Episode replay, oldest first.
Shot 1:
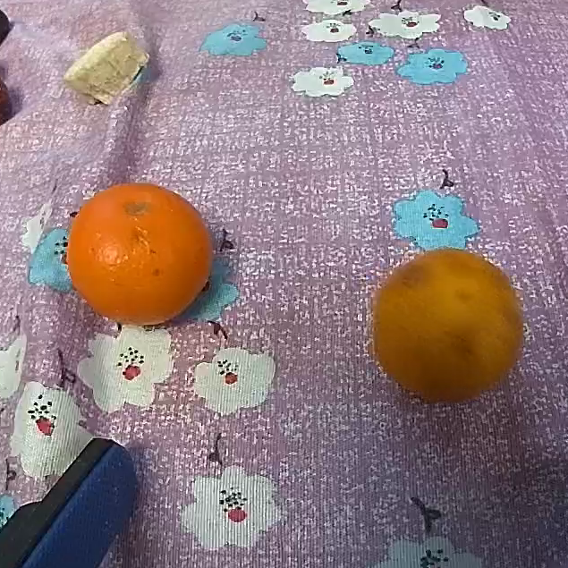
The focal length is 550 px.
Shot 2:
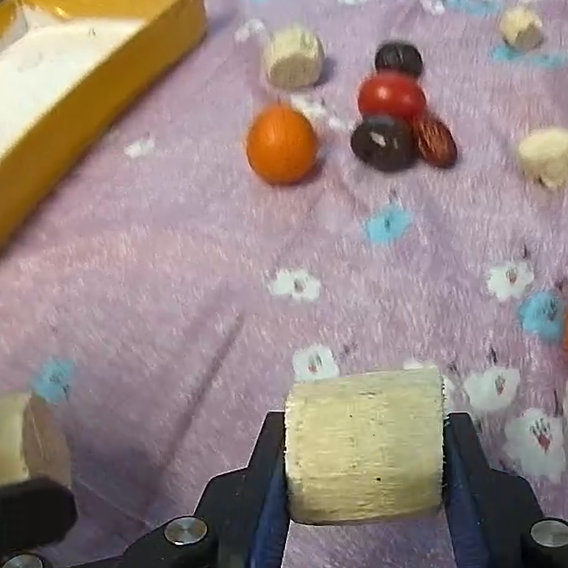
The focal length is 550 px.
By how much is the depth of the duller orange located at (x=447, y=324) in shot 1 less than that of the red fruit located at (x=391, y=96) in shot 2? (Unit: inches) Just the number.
5.6
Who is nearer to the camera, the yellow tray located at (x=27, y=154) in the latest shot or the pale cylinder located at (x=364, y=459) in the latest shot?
pale cylinder
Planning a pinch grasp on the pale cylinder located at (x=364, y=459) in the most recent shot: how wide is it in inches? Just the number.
1.2
